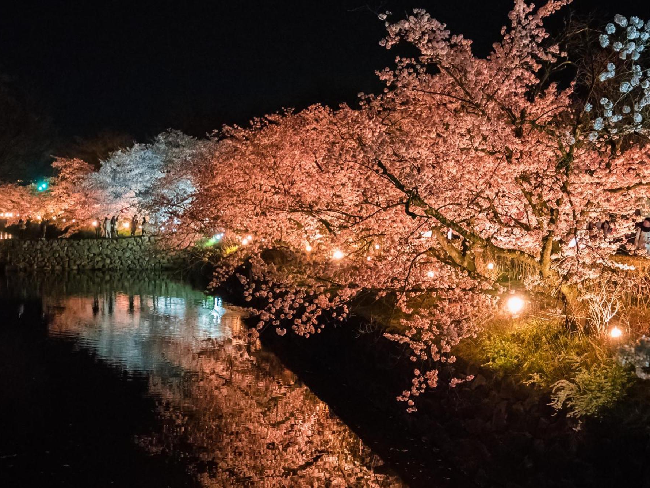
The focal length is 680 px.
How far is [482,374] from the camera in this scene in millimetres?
9046

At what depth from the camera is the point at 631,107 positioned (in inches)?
492

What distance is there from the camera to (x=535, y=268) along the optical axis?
1089cm

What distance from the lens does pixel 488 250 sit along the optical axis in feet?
34.4

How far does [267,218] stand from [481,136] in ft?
23.7

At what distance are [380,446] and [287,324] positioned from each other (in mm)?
7856

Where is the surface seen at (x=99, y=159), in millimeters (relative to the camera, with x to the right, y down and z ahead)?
(-13213, -4956, 39940)

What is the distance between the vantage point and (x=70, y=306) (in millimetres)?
22848

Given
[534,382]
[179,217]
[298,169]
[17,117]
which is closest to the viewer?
[534,382]

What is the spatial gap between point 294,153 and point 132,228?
92.2 ft

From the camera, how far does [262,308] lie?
20191 millimetres

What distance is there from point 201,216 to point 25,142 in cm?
2308

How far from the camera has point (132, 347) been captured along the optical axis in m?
16.0

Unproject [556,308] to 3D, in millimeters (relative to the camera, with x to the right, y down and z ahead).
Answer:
(3314, 926, 9828)

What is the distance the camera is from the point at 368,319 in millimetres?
13100

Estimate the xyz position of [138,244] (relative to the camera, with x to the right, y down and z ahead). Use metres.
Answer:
(-10.09, 0.00, 37.06)

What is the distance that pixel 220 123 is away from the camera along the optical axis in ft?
134

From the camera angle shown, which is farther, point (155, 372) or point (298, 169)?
point (298, 169)

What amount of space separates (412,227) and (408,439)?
3.18 m

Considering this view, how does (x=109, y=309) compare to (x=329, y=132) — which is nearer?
(x=329, y=132)

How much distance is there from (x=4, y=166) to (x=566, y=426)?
3707 centimetres

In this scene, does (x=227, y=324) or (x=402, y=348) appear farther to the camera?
(x=227, y=324)

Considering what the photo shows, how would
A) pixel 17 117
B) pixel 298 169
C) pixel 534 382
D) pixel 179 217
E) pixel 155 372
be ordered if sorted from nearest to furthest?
1. pixel 534 382
2. pixel 155 372
3. pixel 298 169
4. pixel 179 217
5. pixel 17 117
